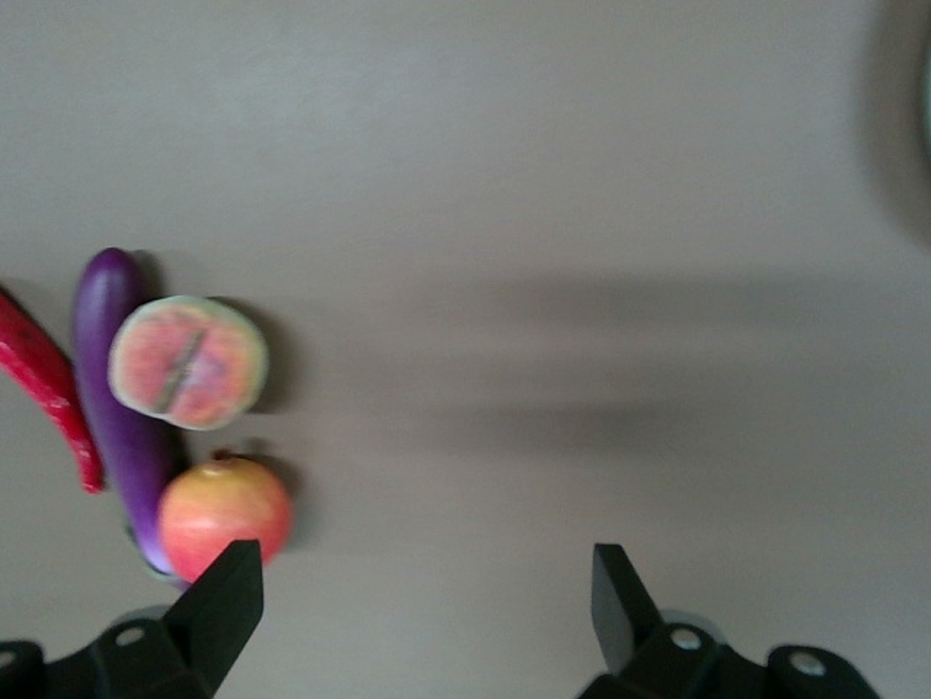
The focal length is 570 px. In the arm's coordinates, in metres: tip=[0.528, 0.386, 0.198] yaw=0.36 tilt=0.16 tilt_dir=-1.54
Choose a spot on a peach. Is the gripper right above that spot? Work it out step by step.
Peach: pixel (189, 357)
Going straight down, the gripper lands at: (465, 360)
Gap right in the image ≈ -0.146 m
Gap up in the image ≈ 0.019 m
Image right, in the arm's axes = (cos(yaw), sin(yaw)) = (cos(0.36), sin(0.36)) = (0.936, 0.352)
Image up, in the arm's axes = (-sin(yaw), cos(yaw)) = (-0.352, 0.936)
Move = gap right * image right + gap up * image up = -0.146 * (0.936, 0.352) + 0.019 * (-0.352, 0.936) = (-0.143, -0.034) m
New position = tip + move = (0.528, 0.386) + (-0.143, -0.034) = (0.385, 0.352) m
Length of the move = sqrt((-0.143)^2 + (-0.034)^2) = 0.147 m
Lined up (within 0.02 m)? 0.147 >= 0.02, so no
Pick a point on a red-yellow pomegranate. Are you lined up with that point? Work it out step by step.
Red-yellow pomegranate: pixel (227, 498)
Going straight down, the gripper lands at: (465, 360)
Gap right in the image ≈ -0.141 m
Gap up in the image ≈ -0.072 m
Image right, in the arm's axes = (cos(yaw), sin(yaw)) = (cos(0.36), sin(0.36)) = (0.936, 0.352)
Image up, in the arm's axes = (-sin(yaw), cos(yaw)) = (-0.352, 0.936)
Move = gap right * image right + gap up * image up = -0.141 * (0.936, 0.352) + (-0.072) * (-0.352, 0.936) = (-0.107, -0.117) m
New position = tip + move = (0.528, 0.386) + (-0.107, -0.117) = (0.421, 0.269) m
Length of the move = sqrt((-0.107)^2 + (-0.117)^2) = 0.159 m
Lined up (within 0.02 m)? 0.159 >= 0.02, so no
